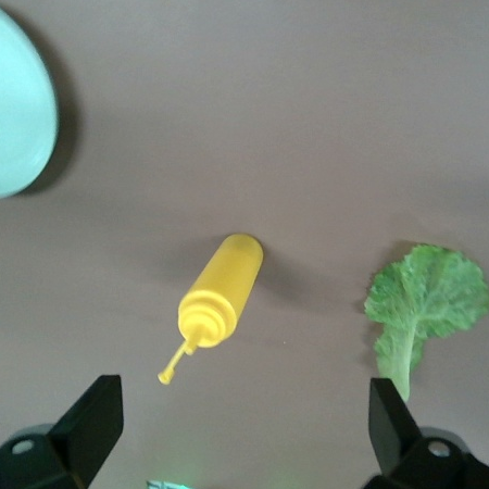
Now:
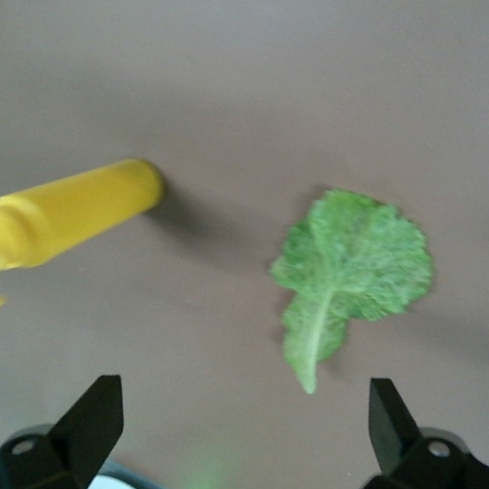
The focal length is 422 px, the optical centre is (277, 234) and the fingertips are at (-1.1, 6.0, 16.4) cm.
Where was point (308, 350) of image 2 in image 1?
[402, 367]
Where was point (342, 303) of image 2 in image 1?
[422, 327]
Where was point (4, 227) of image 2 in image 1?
[204, 315]
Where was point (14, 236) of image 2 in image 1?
[213, 320]
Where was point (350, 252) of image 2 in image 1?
[428, 289]
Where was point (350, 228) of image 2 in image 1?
[425, 271]
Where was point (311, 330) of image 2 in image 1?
[403, 352]
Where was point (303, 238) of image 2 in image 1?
[387, 282]
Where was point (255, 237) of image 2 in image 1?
[345, 285]
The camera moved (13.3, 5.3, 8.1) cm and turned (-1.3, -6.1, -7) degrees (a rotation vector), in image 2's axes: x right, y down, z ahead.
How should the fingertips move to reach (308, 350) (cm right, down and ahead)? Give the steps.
In image 1: (402, 367)
Lens distortion: small
With the camera's turn undone = (402, 367) rotated by (1.3, 6.1, 7) degrees = (434, 379)
Shift in x = 434 - 308 = 126 px
Pixels from centre = 434 - 277 = 157 px
Depth = (focal length × move right - pixels from centre × move ahead) / shift = (422 × 13.3 - 157 × 8.1) / 126 = (5612.6 - 1271.7) / 126 = 4340.9 / 126 = 34.5 cm
Right of the camera = (x - centre x) × depth / focal length = (308 - 277) × 34.5 / 422 = 2.5 cm
Down from the camera = (y - centre y) × depth / focal length = (350 - 234) × 34.5 / 422 = 9.5 cm
Offset = (right, down, depth) - fingertips = (2.5, 9.5, 34.5) - (-1.1, 6.0, 16.4) = (3.6, 3.5, 18.1) cm
Would closing now pinch that exact spot? no
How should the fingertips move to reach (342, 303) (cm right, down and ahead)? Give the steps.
In image 1: (422, 327)
Lens distortion: small
With the camera's turn undone = (422, 327) rotated by (1.3, 6.1, 7) degrees = (461, 341)
Shift in x = 461 - 342 = 119 px
Pixels from centre = 461 - 277 = 184 px
Depth = (focal length × move right - pixels from centre × move ahead) / shift = (422 × 13.3 - 184 × 8.1) / 119 = (5612.6 - 1490.4) / 119 = 4122.2 / 119 = 34.6 cm
Right of the camera = (x - centre x) × depth / focal length = (342 - 277) × 34.6 / 422 = 5.3 cm
Down from the camera = (y - centre y) × depth / focal length = (303 - 234) × 34.6 / 422 = 5.7 cm
Offset = (right, down, depth) - fingertips = (5.3, 5.7, 34.6) - (-1.1, 6.0, 16.4) = (6.4, -0.3, 18.2) cm
Would closing now pinch that exact spot? no
